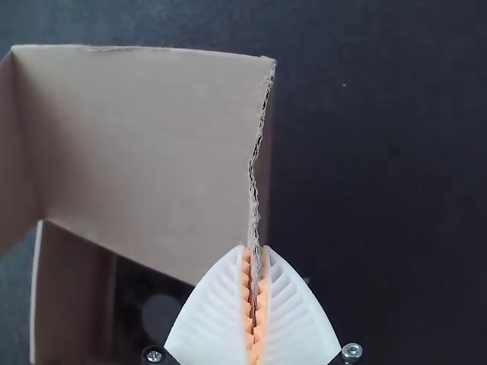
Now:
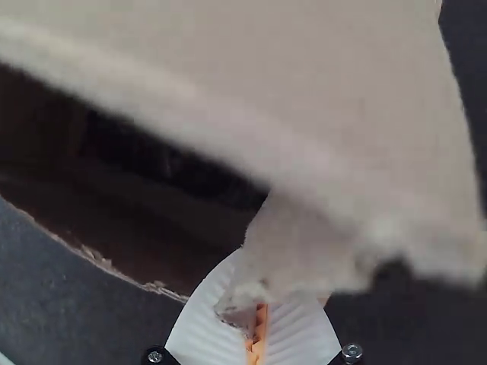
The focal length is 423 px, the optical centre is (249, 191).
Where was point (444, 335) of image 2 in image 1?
out of view
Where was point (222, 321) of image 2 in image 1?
out of view
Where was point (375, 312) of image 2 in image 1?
out of view
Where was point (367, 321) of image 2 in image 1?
out of view
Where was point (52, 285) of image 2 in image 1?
out of view
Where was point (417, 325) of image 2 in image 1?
out of view
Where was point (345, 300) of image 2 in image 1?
out of view
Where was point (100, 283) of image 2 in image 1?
out of view
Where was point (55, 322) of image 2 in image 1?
out of view
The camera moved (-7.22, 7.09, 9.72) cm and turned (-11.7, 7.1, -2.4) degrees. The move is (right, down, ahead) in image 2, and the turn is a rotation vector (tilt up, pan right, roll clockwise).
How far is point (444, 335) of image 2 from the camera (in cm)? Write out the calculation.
In image 1: out of view, so can't triangulate
Estimated depth ≈ 20.5 cm
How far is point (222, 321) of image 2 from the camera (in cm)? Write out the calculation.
In image 1: out of view, so can't triangulate
Estimated depth ≈ 12.6 cm
